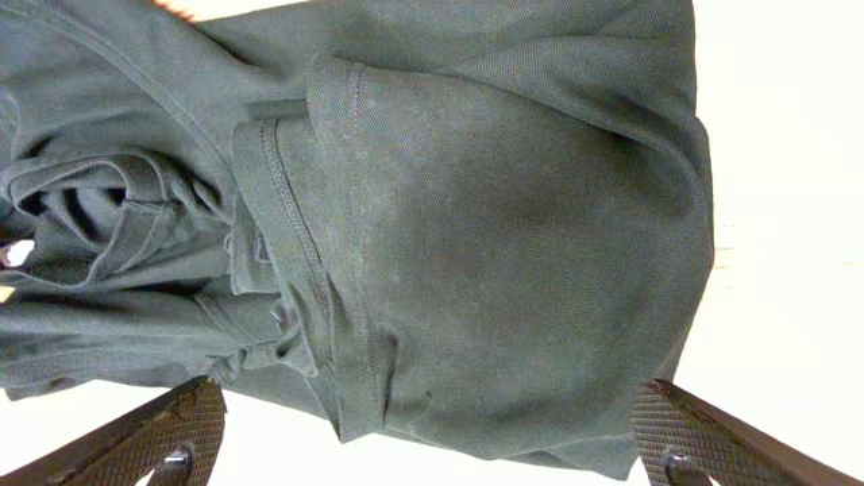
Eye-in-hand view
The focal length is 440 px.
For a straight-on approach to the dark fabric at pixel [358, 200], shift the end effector twenty-nine millimetres to the left and thirteen millimetres up.
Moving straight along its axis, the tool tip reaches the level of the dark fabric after ninety-five millimetres.
